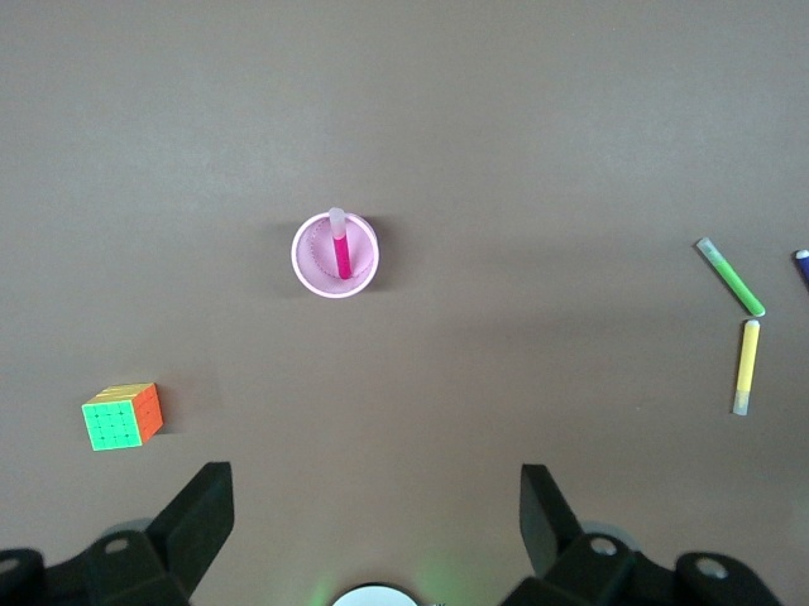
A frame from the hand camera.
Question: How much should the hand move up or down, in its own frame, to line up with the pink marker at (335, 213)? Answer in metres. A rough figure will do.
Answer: 0.13m up.

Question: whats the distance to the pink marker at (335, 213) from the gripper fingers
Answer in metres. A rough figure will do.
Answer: Roughly 0.36m.

